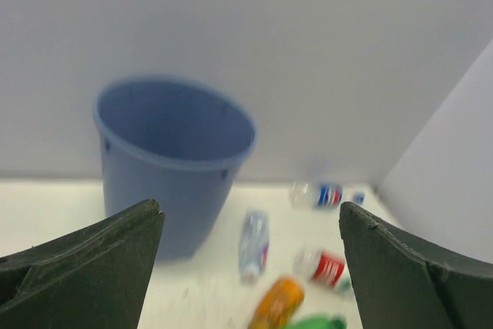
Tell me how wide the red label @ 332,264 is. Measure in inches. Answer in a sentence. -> A grasp on the red label @ 332,264 requires a jaw opening of about 2 inches.
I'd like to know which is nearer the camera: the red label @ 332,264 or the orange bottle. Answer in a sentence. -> Of the red label @ 332,264 and the orange bottle, the camera is closer to the orange bottle.
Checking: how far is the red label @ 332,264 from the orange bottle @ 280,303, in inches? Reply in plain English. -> Straight-line distance, the red label @ 332,264 to the orange bottle @ 280,303: 6 inches.
